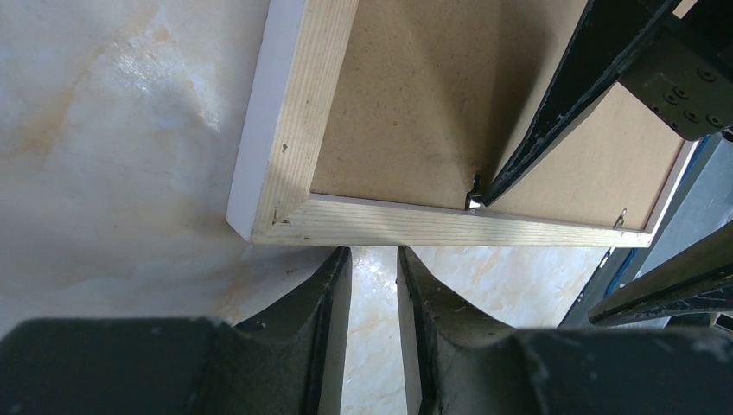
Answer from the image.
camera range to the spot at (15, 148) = 8 cm
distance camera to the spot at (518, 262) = 26 cm
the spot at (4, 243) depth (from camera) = 9 cm
